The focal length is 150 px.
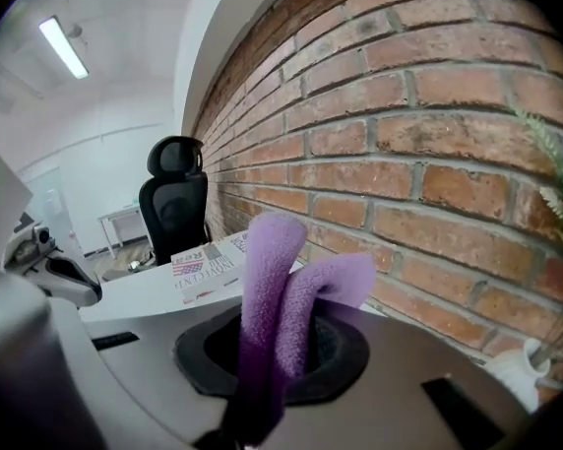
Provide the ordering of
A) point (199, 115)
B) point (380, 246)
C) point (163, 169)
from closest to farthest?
point (380, 246), point (163, 169), point (199, 115)

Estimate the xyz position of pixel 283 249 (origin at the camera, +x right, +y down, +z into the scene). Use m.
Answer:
(0.001, 0.014, 0.084)

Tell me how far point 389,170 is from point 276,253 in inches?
7.46

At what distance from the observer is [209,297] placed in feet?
0.889

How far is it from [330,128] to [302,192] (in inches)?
5.33

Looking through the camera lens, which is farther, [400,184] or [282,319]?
[400,184]

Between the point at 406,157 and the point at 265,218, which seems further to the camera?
the point at 406,157

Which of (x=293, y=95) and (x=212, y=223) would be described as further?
(x=212, y=223)

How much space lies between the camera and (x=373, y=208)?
199 mm

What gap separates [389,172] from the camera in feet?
0.549

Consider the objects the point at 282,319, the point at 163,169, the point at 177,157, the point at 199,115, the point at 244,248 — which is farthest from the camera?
the point at 199,115

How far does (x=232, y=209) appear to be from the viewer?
0.716 m

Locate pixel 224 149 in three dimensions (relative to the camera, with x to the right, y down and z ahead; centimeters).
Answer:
(-26.1, -35.1, 61.4)

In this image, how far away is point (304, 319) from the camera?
0.234ft

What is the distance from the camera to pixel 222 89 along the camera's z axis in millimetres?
486

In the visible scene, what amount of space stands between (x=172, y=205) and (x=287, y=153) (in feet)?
1.640

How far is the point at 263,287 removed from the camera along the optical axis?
71 mm

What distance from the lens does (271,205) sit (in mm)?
421

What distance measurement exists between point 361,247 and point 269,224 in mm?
200

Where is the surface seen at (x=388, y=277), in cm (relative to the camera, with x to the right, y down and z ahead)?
(16.8, 8.3, 20.1)

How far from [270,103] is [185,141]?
41.2 centimetres

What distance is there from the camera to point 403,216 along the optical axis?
0.548 ft

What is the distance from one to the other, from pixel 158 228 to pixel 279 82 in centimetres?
59.1
